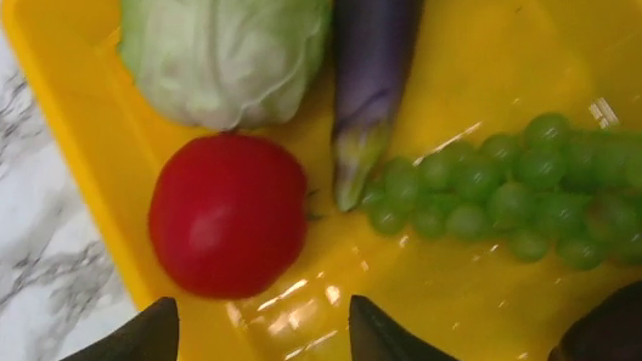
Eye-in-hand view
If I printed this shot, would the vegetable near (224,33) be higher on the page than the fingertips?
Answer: Yes.
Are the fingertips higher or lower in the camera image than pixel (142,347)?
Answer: In the camera image, the fingertips appear higher than pixel (142,347).
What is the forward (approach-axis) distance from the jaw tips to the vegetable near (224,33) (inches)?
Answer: 4.2 inches or so.
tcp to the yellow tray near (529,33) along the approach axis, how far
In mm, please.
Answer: 143 millimeters in the pointing direction.
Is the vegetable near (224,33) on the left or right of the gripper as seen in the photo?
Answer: Looks like left.
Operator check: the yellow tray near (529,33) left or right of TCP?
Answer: Hmm, right.
